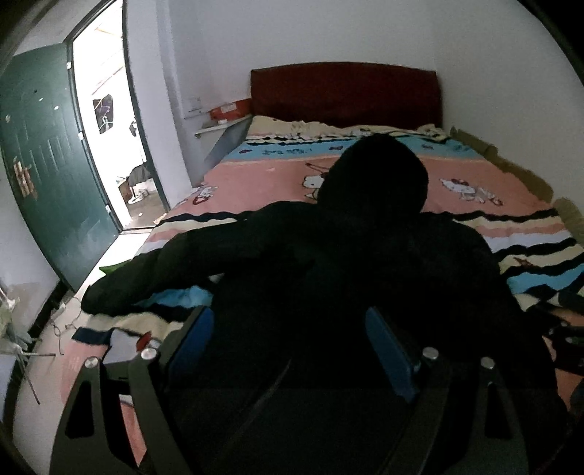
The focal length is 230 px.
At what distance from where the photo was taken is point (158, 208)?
6.490 ft

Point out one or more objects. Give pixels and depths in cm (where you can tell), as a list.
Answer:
- dark red headboard (345, 93): 129.9 cm
- green door (47, 160)

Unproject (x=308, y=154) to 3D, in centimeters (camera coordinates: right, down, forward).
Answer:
(10.2, -46.2, 105.4)

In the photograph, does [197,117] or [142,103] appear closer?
[142,103]

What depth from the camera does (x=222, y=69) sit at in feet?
4.438

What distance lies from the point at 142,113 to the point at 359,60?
1568 millimetres

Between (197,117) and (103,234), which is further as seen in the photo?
(103,234)

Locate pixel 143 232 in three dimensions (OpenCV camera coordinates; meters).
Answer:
(-1.240, -0.119, 1.642)

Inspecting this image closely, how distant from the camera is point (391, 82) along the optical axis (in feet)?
3.911

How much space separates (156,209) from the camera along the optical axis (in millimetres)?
1969

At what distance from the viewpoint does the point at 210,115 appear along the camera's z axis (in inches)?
54.22

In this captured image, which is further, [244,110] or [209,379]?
[244,110]

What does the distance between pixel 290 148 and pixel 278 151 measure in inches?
2.86

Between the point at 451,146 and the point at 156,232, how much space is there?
1550 millimetres

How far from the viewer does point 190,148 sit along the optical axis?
1.242 meters

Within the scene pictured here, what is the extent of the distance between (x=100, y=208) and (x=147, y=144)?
0.855 meters

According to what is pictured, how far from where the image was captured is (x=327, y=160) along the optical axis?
0.919 meters

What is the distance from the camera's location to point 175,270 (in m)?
0.370
